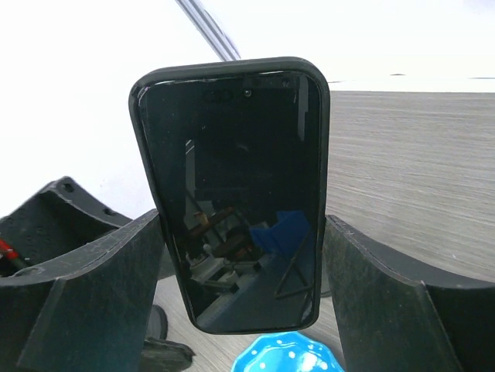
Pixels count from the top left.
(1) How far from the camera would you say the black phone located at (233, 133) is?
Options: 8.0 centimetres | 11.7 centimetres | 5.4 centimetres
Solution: 11.7 centimetres
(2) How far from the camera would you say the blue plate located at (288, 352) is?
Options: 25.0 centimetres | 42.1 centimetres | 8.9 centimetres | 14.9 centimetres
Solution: 42.1 centimetres
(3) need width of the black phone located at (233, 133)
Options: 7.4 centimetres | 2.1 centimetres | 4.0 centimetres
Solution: 7.4 centimetres
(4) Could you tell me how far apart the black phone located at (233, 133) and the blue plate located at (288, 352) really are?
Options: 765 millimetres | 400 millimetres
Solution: 400 millimetres
